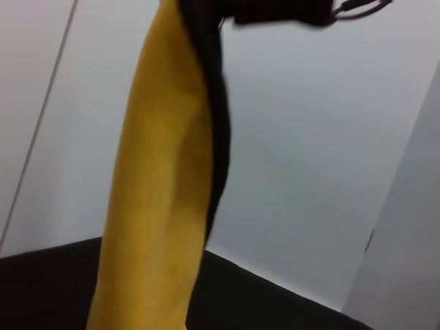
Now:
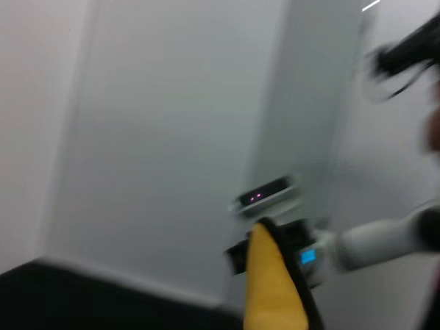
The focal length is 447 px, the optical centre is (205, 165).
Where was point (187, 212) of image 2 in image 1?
[314, 194]
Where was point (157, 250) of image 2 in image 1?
[274, 233]
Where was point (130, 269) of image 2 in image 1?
[242, 249]
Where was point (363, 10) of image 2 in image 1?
out of view
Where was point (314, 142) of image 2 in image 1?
out of view
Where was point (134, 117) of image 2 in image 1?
[263, 81]
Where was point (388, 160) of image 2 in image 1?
out of view
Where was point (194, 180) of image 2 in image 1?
[326, 158]
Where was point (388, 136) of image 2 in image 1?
out of view
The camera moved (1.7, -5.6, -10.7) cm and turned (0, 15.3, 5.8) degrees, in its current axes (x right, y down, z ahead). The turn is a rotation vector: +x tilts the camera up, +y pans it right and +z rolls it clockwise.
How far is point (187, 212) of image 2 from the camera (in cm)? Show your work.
In image 1: (314, 194)
Lens distortion: small
Corrected for the turn = (314, 194) rotated by (0, -15.3, -5.8) degrees = (195, 188)
Disparity in y = 188 − 212 = -24 px
Pixels from centre = 188 − 165 = 23 px
Depth = (focal length × move down − pixels from centre × move ahead) / disparity = (447 × (-5.6) − 23 × (-10.7)) / (-24) = (-2503.2 − (-246.1)) / (-24) = -2257.1 / (-24) = 94.0 cm
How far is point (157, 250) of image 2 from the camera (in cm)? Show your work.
In image 1: (274, 233)
Lens distortion: small
Corrected for the turn = (274, 233) rotated by (0, -15.3, -5.8) degrees = (161, 231)
Disparity in y = 231 − 250 = -19 px
Pixels from centre = 231 − 165 = 66 px
Depth = (focal length × move down − pixels from centre × move ahead) / disparity = (447 × (-5.6) − 66 × (-10.7)) / (-19) = (-2503.2 − (-706.2)) / (-19) = -1797 / (-19) = 94.6 cm
